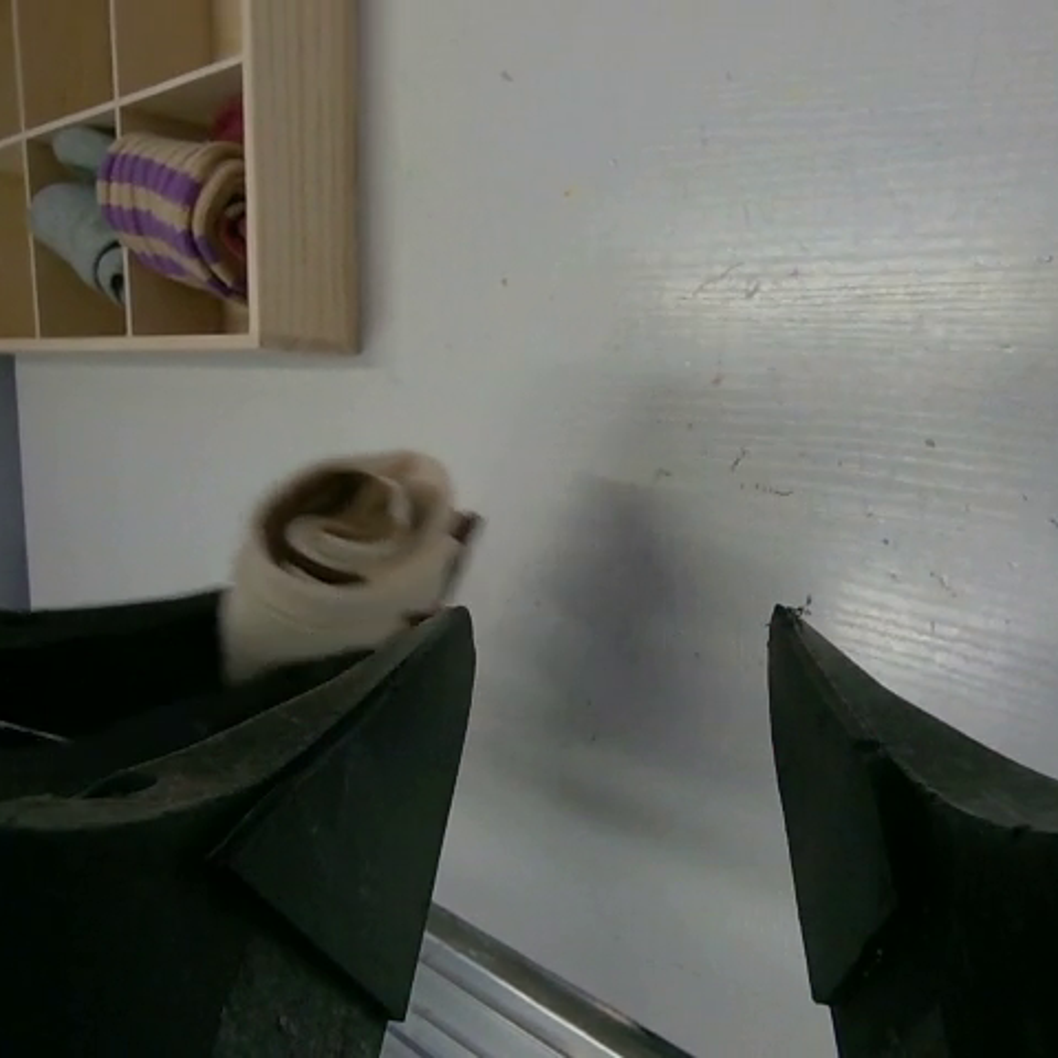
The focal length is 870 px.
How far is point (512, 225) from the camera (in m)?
0.331
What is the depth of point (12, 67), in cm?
53.6
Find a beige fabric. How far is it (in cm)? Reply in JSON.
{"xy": [353, 549], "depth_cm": 23.6}
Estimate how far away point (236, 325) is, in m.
0.432
